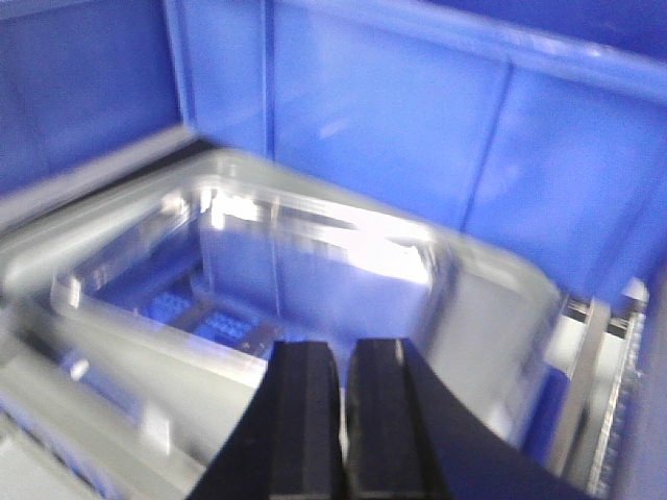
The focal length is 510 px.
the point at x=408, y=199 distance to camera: 42.3 cm
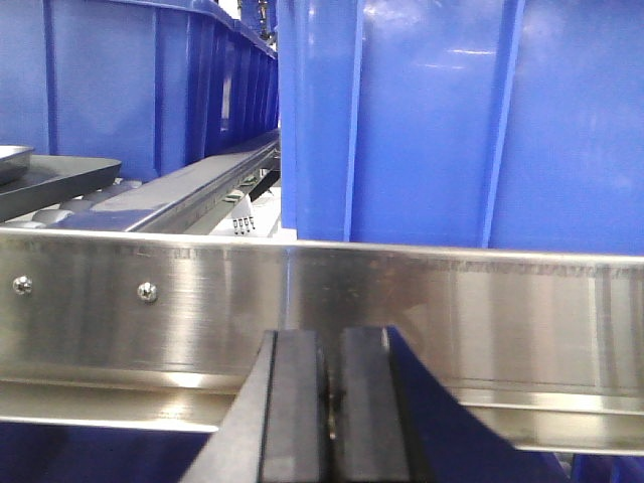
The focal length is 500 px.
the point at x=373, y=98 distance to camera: 23.8 cm
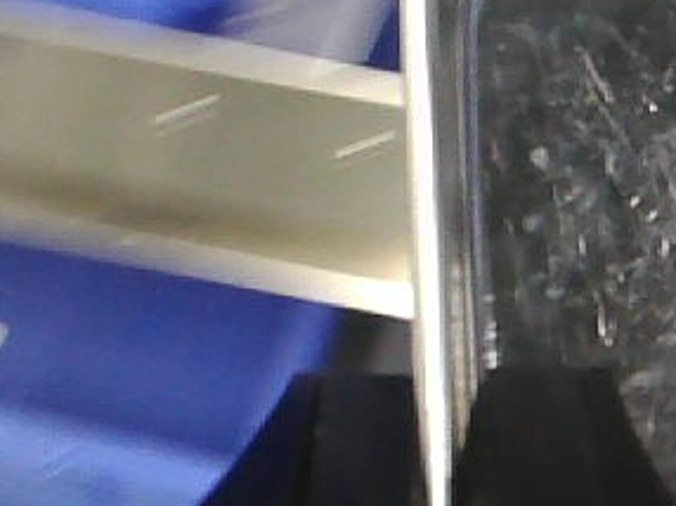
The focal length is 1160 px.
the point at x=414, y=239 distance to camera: 16.7 cm
